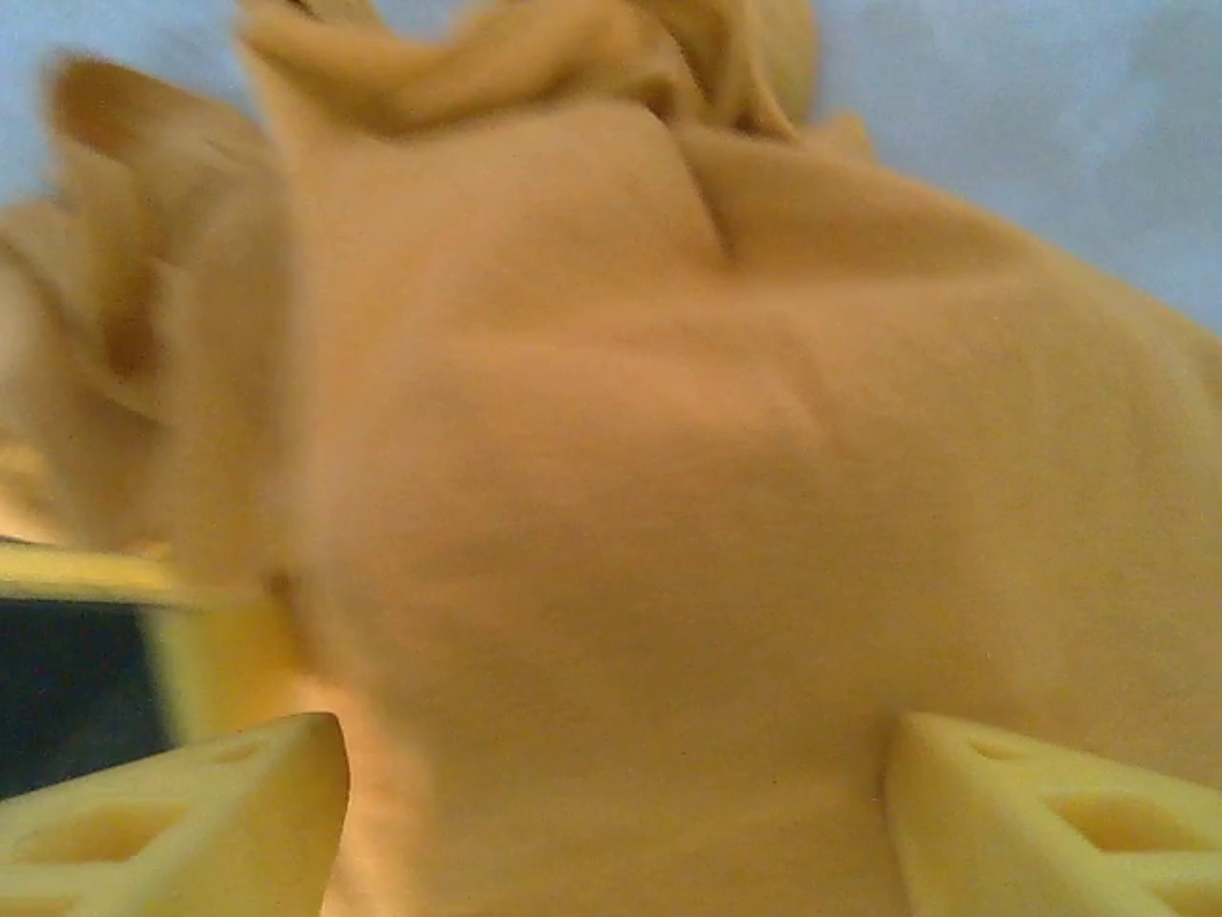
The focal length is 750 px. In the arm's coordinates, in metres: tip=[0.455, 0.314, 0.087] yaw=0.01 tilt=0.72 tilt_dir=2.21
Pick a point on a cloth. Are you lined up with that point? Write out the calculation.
Cloth: pixel (669, 449)
Where the gripper would land, going straight down: (616, 750)
Offset right in the picture ~ 0.007 m
Offset up in the picture ~ 0.038 m
Picture right, in the arm's axes = (cos(yaw), sin(yaw)) = (cos(0.01), sin(0.01)) = (1.000, 0.010)
Picture up, in the arm's axes = (-sin(yaw), cos(yaw)) = (-0.010, 1.000)
Move = offset right * picture right + offset up * picture up = 0.007 * (1.000, 0.010) + 0.038 * (-0.010, 1.000) = (0.007, 0.038) m
Target = tip + move = (0.455, 0.314) + (0.007, 0.038) = (0.462, 0.352) m
Length of the move = sqrt(0.007**2 + 0.038**2) = 0.039 m
Lined up (within 0.02 m)? 0.039 >= 0.02, so no
